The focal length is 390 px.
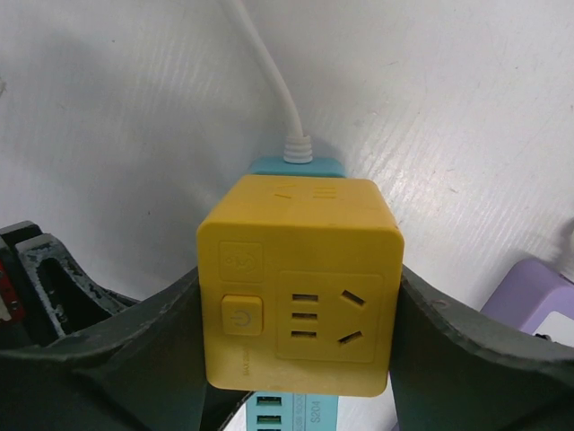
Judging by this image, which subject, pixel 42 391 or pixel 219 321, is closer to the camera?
pixel 42 391

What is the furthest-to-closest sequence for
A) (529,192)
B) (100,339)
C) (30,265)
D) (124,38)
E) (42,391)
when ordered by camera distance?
1. (529,192)
2. (124,38)
3. (30,265)
4. (100,339)
5. (42,391)

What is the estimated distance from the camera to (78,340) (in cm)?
7.5

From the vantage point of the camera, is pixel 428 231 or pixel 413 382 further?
pixel 428 231

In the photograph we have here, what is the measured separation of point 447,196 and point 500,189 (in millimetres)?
30

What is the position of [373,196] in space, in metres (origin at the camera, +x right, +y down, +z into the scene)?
(0.030, -0.007, 0.134)

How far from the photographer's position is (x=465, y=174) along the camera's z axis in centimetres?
20.5

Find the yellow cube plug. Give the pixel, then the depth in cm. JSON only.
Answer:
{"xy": [299, 260], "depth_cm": 10.7}

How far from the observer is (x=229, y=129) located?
0.197 m

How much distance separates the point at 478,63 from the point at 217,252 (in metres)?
0.165

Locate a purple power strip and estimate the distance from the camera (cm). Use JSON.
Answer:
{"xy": [550, 310], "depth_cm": 19.2}

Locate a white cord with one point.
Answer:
[267,73]

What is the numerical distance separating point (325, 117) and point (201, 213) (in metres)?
0.081

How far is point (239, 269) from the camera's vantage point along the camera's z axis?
109 mm

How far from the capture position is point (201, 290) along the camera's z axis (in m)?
0.115

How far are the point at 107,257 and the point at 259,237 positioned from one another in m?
0.138

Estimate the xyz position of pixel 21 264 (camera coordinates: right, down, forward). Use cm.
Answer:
(-8.4, 1.5, 12.5)

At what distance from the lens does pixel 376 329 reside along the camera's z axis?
110mm

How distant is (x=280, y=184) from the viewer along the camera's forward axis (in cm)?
14.9

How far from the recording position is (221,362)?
0.118 metres
